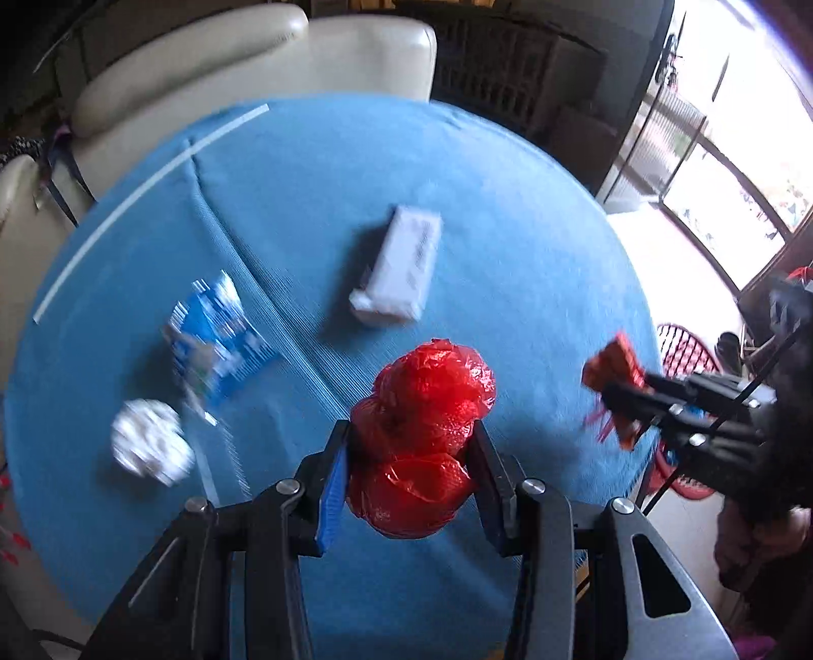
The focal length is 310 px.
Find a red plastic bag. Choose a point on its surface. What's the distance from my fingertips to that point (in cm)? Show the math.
Where the fingertips would meet: at (405, 429), depth ~ 13.1 cm
Red plastic bag: at (410, 484), depth ~ 8.9 cm
Forward = object depth - fingertip depth = 8.9 - 13.1 = -4.2 cm
Right of the fingertips ~ 0.2 cm
Down from the fingertips ~ 0.7 cm
Distance = sqrt(forward**2 + right**2 + down**2) = sqrt((-4.2)**2 + 0.2**2 + 0.7**2) = 4.3 cm
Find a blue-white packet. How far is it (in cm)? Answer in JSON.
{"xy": [218, 349], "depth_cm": 17.2}
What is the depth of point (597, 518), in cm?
6.4
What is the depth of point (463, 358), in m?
0.11
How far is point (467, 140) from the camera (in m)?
0.36
